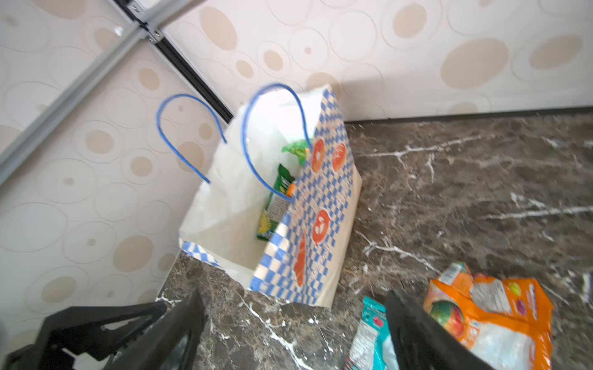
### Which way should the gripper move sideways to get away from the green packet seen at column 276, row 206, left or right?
Right

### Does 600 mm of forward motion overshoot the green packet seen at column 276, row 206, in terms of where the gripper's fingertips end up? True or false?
True

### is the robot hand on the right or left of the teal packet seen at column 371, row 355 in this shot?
Left

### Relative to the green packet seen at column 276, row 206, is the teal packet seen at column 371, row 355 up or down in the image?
Down

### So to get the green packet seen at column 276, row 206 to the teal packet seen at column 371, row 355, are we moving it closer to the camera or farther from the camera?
Closer

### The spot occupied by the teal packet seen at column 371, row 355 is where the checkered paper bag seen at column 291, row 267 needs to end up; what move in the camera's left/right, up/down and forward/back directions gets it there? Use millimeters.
Right: 121 mm, down: 151 mm, forward: 68 mm

